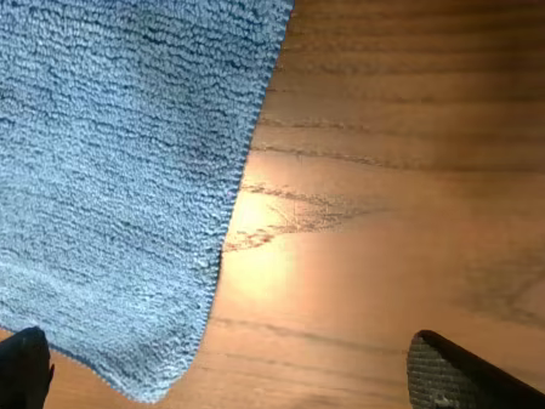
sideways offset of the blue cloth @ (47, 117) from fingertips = left by 6 centimetres
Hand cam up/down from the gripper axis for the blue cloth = up
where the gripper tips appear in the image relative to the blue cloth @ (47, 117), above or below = below
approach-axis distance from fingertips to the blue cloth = 6 centimetres
